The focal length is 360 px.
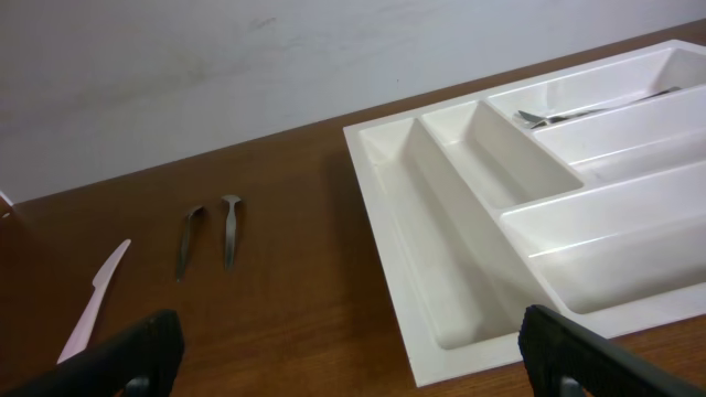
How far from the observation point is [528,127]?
0.446 m

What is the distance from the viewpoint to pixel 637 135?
375mm

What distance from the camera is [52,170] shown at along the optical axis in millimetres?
599

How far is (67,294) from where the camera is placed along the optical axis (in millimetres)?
391

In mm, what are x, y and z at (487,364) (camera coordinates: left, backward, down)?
(-73, -197, 91)

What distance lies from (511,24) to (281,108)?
0.399m

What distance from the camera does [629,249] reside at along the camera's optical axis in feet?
0.930

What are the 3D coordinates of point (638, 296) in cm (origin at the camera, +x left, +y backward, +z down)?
(-20.2, -25.2, 6.9)

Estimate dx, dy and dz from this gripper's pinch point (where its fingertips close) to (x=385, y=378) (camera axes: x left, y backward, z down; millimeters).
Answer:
(-22, -150, 90)

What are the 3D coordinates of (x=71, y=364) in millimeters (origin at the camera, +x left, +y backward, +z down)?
(51, -64, 30)

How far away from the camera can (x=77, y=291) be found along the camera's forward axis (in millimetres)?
393

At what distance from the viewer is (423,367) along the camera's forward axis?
19.7cm

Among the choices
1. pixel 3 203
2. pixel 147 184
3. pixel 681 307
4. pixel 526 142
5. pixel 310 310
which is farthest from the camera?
pixel 3 203

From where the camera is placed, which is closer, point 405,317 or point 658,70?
point 405,317

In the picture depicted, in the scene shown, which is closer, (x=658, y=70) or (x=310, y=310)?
(x=310, y=310)

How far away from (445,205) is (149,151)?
51.0 cm

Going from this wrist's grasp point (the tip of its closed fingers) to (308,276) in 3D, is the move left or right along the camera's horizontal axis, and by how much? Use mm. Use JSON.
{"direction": "left", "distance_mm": 43}

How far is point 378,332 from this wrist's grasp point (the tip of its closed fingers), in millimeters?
192

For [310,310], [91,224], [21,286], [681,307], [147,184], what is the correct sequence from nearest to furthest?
[681,307], [310,310], [21,286], [91,224], [147,184]

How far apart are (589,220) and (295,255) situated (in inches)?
10.45

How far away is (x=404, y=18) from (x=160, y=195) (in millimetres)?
458

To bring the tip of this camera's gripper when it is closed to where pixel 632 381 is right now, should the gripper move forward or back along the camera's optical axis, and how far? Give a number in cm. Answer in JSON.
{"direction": "back", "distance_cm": 3.6}

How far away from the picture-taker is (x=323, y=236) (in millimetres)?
378

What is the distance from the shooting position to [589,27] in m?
0.595

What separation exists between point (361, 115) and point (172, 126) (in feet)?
1.027

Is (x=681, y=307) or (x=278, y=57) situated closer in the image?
(x=681, y=307)

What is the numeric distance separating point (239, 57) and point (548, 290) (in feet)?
1.711
